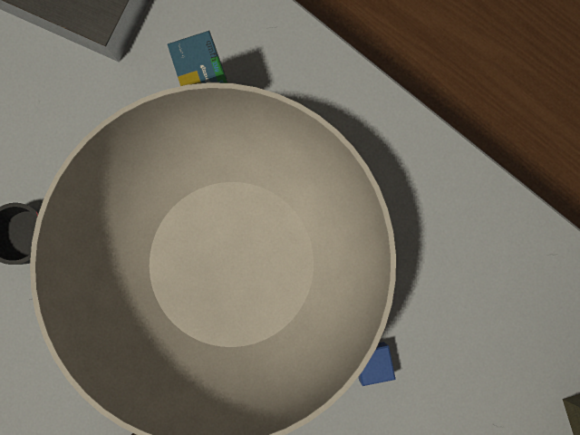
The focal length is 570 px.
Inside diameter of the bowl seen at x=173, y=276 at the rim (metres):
0.183 m
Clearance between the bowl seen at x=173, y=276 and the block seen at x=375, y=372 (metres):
0.023 m
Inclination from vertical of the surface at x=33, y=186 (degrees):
90 deg
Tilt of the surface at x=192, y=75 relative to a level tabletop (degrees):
0 deg
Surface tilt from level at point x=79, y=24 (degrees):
0 deg
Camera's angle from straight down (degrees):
5 deg
